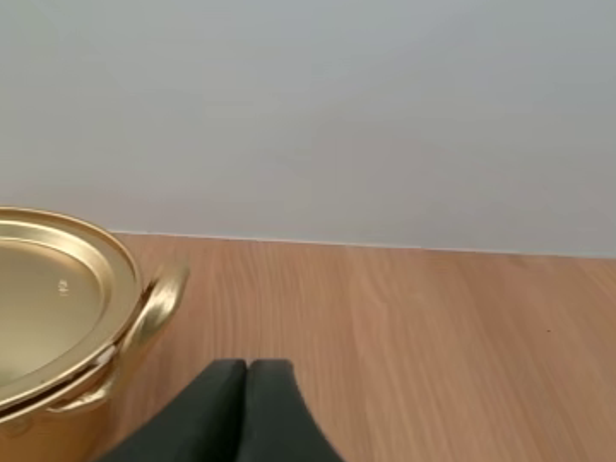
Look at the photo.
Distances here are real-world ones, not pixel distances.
What's the straight distance from the point at (392, 148) over to the point at (274, 72)? A rough figure will do. Use a full sentence.

From the point at (392, 148) to the point at (274, 72) it is 10 centimeters.

What's the straight distance from the point at (24, 286) over to the point at (255, 35)? A rough figure will do. Use a full sentence.

From the point at (24, 286) to the point at (255, 35) it is 23 centimeters.

What's the straight distance from the point at (589, 283) over to the point at (464, 373)? A rough figure will do. Use a full sentence.

From the point at (589, 283) to the point at (464, 373) it is 16 centimeters.

Is distance camera to the point at (392, 148) smaller than 30 centimeters? Yes or no?

No

What's the extra depth of the point at (524, 288) beyond the point at (464, 373)? A rough figure will do. Use a full sentence.

The depth offset of the point at (524, 288) relative to the point at (464, 373) is 9 centimeters.

How far away does the point at (589, 283) sit from the point where this was shot? A rough figure will do. Use a full sentence.

The distance from the camera to the point at (589, 283) is 48 centimeters.

Which is the closer of the two, the point at (24, 286) or the point at (274, 72)? Use a full sentence.

Of the point at (24, 286) and the point at (274, 72), the lower depth value goes to the point at (24, 286).

How far back from the lens is the point at (255, 35)? A rough figure will do. Use a full sentence.

The z-distance from the camera to the point at (255, 35) is 44 centimeters.

